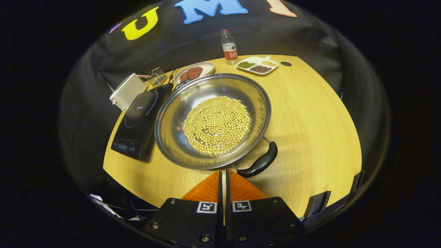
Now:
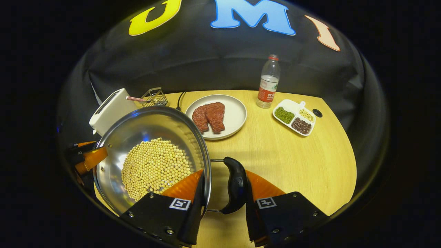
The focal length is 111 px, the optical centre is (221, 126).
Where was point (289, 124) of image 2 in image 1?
[248, 69]
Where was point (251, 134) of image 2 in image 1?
hidden
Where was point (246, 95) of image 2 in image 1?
[221, 60]
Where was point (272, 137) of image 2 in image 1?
hidden
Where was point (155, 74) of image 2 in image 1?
[156, 60]
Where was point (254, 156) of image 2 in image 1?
hidden
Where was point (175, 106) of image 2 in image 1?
[172, 77]
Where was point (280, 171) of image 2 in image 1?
hidden
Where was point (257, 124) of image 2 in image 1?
hidden
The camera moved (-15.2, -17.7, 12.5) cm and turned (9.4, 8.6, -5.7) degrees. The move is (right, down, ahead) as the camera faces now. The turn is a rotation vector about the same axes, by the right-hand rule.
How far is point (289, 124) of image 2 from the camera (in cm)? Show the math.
Match in image 1: (248, 69)
Lens distortion: too large to triangulate
Depth by eye ≈ 31.1 cm
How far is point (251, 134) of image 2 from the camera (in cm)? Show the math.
Match in image 1: hidden, so can't triangulate
Depth by eye ≈ 32.6 cm
